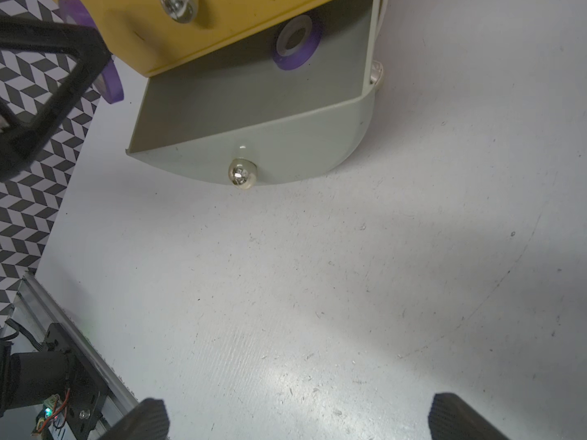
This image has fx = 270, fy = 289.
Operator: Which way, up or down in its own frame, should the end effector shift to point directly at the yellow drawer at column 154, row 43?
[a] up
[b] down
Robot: [a]
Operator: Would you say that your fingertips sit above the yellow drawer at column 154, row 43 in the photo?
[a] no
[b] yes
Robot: [a]
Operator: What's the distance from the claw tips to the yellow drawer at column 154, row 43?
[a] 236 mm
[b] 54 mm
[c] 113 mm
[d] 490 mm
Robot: [a]
